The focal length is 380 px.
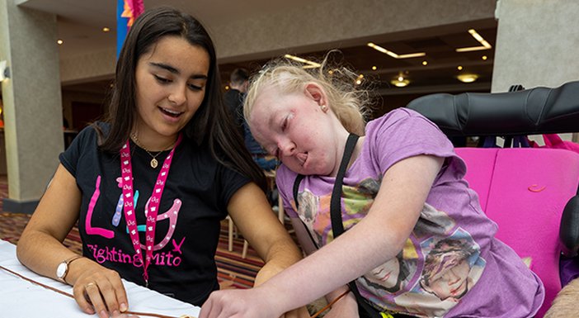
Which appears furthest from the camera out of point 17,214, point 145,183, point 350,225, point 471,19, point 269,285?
point 17,214

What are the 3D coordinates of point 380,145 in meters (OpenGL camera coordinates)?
(0.18, 0.03, -0.75)

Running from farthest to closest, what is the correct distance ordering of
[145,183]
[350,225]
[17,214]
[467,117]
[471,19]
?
[17,214], [471,19], [467,117], [145,183], [350,225]

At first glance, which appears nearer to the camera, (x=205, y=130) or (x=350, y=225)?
(x=350, y=225)

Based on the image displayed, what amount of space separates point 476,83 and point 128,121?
476 inches

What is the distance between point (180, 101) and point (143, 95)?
104 millimetres

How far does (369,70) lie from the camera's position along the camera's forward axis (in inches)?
376

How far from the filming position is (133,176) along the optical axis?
1004 mm

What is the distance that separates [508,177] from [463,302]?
1.94 ft

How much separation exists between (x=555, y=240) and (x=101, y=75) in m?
8.99

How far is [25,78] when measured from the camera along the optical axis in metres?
4.98

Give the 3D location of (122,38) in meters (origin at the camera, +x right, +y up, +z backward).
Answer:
(-0.94, 0.68, -2.13)

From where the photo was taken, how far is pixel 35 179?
5.21 meters

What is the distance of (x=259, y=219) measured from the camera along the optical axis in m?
0.94

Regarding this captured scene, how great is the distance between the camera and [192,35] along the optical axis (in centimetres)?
92

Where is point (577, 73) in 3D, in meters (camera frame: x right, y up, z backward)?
(1.64, 0.48, -2.14)

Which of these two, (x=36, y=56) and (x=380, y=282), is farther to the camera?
(x=36, y=56)

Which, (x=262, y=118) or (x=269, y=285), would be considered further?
(x=262, y=118)

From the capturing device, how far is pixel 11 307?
2.10 feet

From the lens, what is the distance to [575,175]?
112 centimetres

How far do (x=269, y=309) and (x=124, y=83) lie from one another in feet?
2.29

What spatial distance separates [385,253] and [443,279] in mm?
260

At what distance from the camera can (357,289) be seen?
2.71 feet
